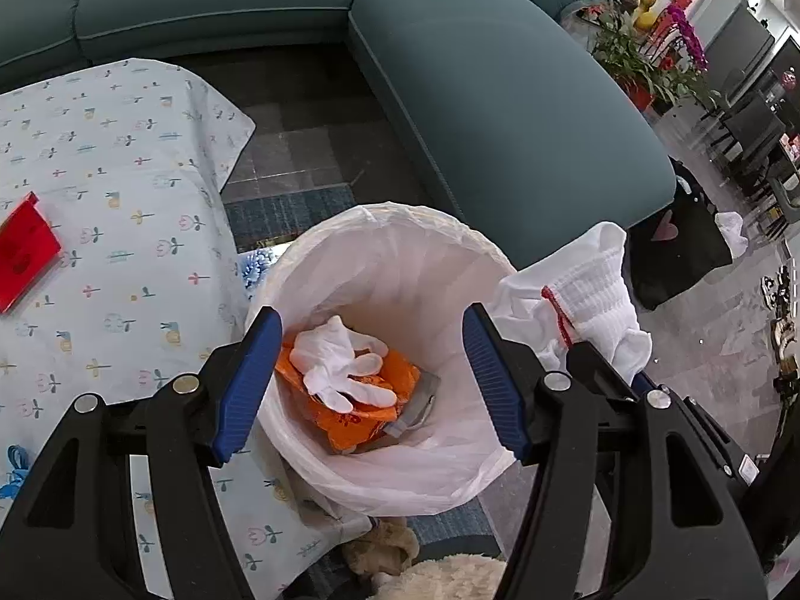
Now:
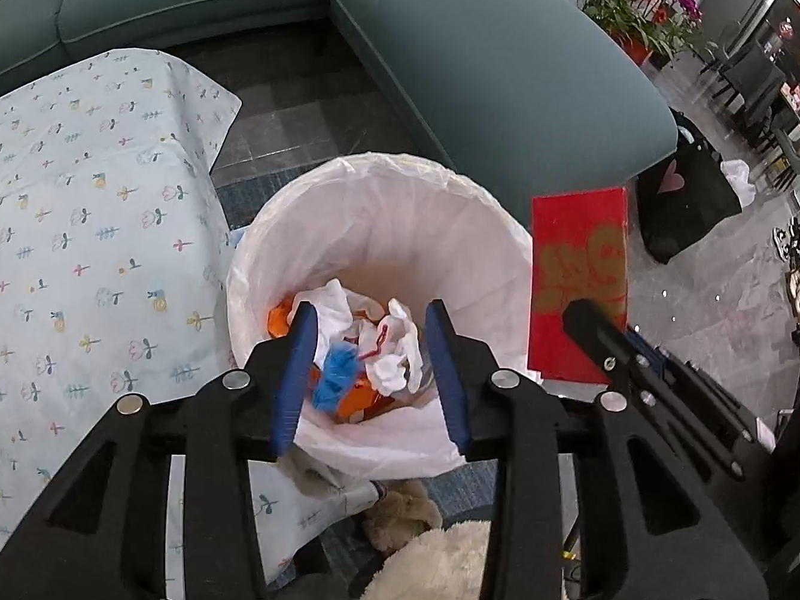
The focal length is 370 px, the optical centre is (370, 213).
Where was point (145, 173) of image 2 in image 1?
[161, 199]
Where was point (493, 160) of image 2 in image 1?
[500, 208]
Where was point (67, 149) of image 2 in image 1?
[80, 161]
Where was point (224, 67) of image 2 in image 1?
[235, 82]
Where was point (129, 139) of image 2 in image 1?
[146, 159]
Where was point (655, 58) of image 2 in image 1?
[658, 103]
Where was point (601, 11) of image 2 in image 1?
[610, 56]
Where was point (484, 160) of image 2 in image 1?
[491, 207]
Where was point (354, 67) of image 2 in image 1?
[364, 95]
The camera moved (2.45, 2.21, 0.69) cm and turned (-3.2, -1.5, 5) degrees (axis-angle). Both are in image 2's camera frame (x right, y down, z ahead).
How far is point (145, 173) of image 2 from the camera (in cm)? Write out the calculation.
Match in image 1: (161, 199)
Lens distortion: too large to triangulate
Depth by eye: about 28.5 cm
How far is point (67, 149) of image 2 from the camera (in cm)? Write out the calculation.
Match in image 1: (80, 161)
Lens distortion: too large to triangulate
Depth by eye: about 28.0 cm
